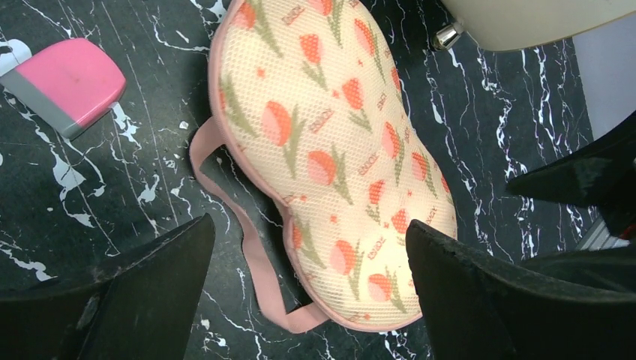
(1) If this picture were projected onto a translucent screen, which side would the pink eraser be on for someone watching from behind it: right or left?
Solution: right
(2) Which direction in the camera image, left or right, would you advise sending the gripper so it ends up farther from the pink eraser?
Solution: right
